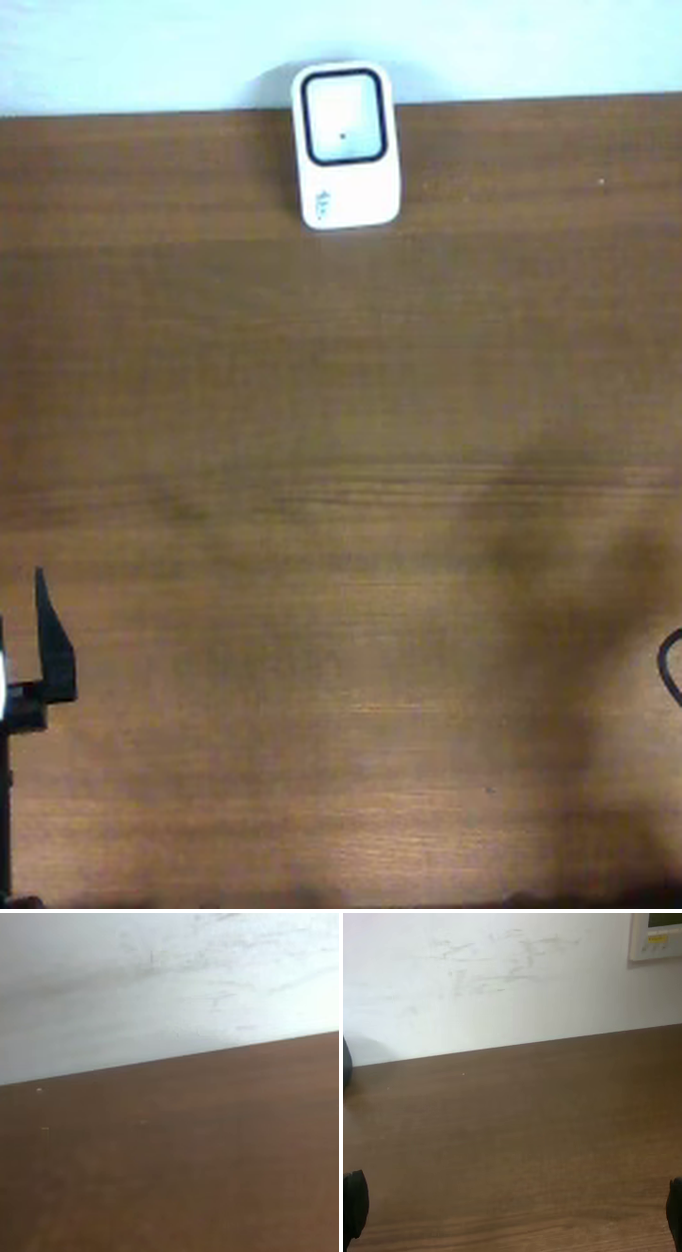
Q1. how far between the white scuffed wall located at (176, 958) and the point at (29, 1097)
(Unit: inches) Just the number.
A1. 10.9

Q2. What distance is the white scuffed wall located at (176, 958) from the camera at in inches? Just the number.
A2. 23.4

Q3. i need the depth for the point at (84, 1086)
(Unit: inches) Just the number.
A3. 25.0

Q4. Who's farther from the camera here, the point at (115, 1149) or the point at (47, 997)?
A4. point at (47, 997)

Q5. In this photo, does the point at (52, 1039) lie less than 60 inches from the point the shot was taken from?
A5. yes

